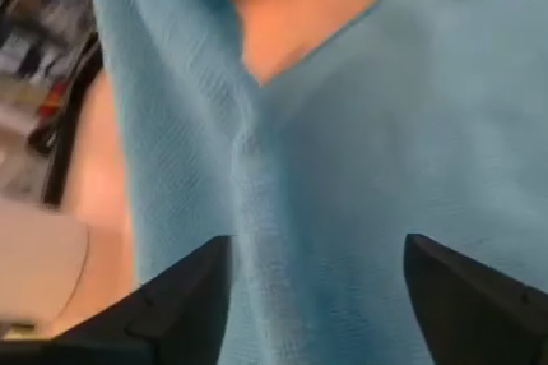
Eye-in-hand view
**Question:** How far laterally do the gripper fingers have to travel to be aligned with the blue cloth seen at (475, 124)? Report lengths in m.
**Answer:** 0.054 to the right

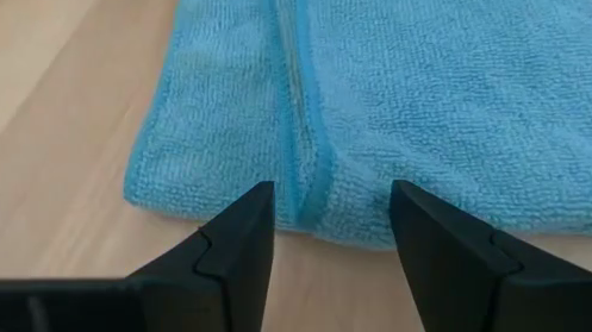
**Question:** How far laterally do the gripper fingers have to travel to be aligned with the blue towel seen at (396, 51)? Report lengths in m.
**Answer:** 0.025 to the right

